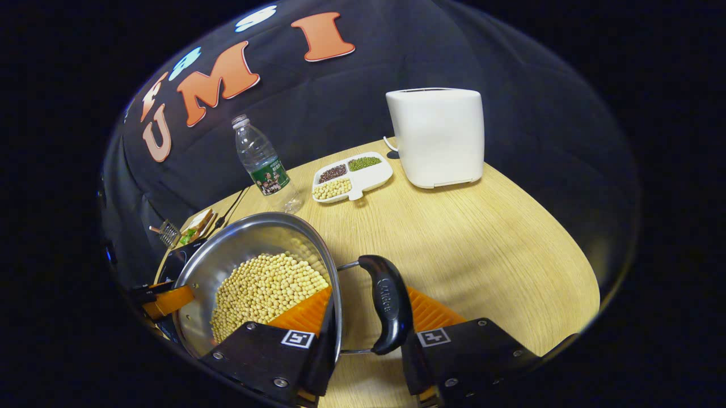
1. Could you check if pixel x=372, y=229 is closer to the camera than 9.7 centimetres?
No
2. Does pixel x=404, y=326 fall at a range of less than 4 centimetres from the camera?
No
3. Next, the distance between pixel x=372, y=229 and pixel x=447, y=173. In cm, please. Reply in plain English.
That's roughly 13.2 centimetres.
4. Give the depth of pixel x=408, y=233 relative to the camera. In cm, please. Reply in plain English.
It's about 20.6 centimetres away.
5. Roughly how far is pixel x=240, y=96 from pixel x=459, y=178 in the actual scene (cm)? Reply in plain English.
Roughly 65.3 centimetres in a straight line.
6. How far apart are pixel x=404, y=326 and pixel x=345, y=236 in real space, point to point (cm)? Reply in plain English.
About 16.7 centimetres, straight-line.
